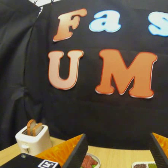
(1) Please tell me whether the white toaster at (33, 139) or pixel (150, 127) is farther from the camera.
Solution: pixel (150, 127)
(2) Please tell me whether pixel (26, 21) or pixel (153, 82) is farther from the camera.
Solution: pixel (26, 21)
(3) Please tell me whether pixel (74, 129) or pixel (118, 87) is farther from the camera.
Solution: pixel (74, 129)
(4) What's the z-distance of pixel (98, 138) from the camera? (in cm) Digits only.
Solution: 75.1
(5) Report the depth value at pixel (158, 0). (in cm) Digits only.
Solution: 58.0
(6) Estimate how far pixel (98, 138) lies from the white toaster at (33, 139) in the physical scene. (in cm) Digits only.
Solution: 46.2
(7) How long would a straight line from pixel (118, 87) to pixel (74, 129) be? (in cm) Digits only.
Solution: 47.0
